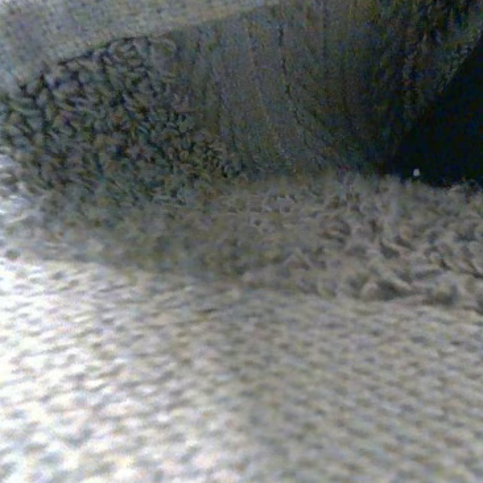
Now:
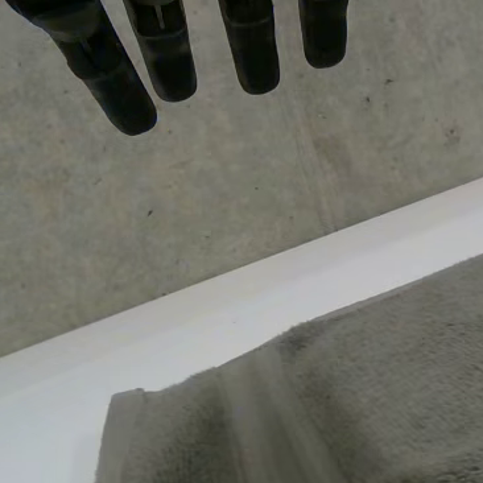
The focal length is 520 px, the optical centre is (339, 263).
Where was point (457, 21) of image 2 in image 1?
out of view
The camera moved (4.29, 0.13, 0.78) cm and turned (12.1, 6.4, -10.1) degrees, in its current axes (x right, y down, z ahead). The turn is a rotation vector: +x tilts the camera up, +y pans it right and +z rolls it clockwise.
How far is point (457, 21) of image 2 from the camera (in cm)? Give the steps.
In image 1: out of view, so can't triangulate
Depth by eye ≈ 70.9 cm
